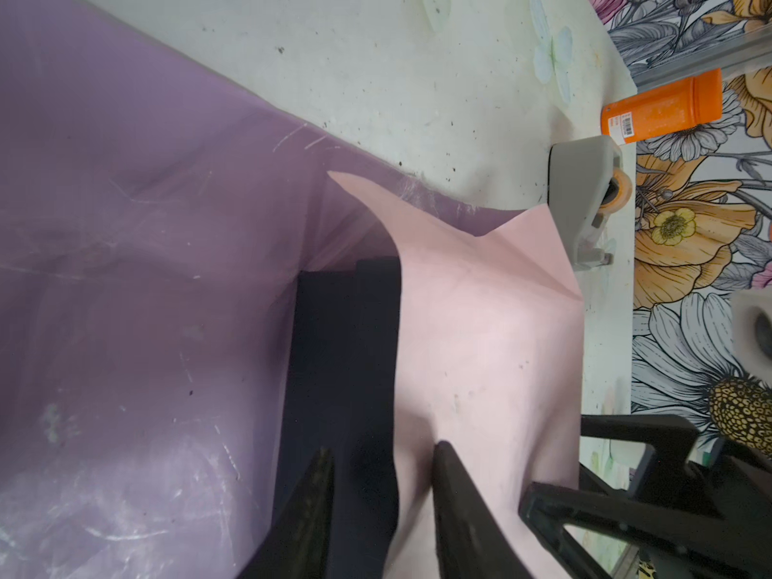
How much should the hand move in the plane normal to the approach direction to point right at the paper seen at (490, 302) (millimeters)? right 39; up 29
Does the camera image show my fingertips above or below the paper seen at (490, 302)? below
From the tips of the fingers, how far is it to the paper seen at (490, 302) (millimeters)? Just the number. 61
